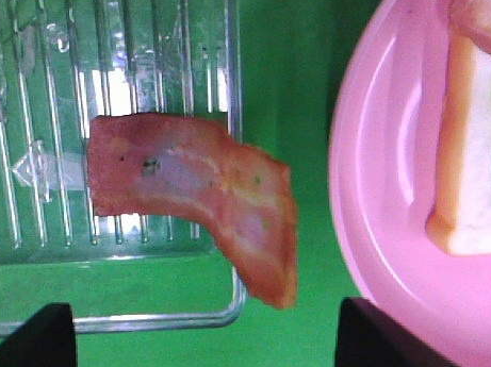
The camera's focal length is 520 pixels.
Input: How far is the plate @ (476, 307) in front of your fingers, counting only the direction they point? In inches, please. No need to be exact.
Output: 4in
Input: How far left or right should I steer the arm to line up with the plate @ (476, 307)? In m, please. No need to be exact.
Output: right by 0.12m
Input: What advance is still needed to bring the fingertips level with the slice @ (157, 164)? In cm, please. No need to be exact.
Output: 10cm
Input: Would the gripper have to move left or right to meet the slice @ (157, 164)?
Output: left
